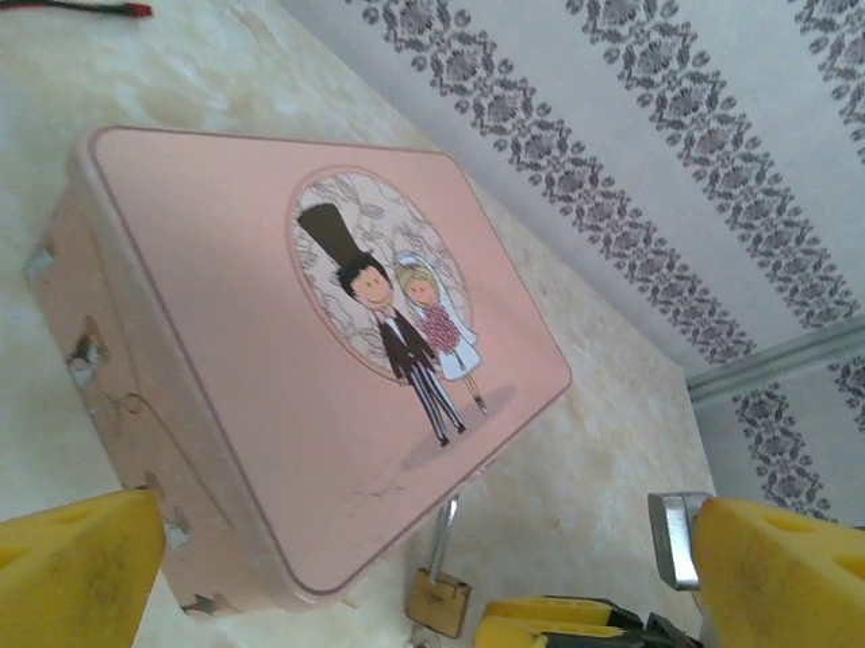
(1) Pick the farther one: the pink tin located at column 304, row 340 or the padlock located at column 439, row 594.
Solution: The padlock.
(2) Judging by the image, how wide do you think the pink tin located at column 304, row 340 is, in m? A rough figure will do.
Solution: Approx. 0.24 m.
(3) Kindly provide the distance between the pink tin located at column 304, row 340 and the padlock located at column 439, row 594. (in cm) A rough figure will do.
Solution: Approx. 16 cm.
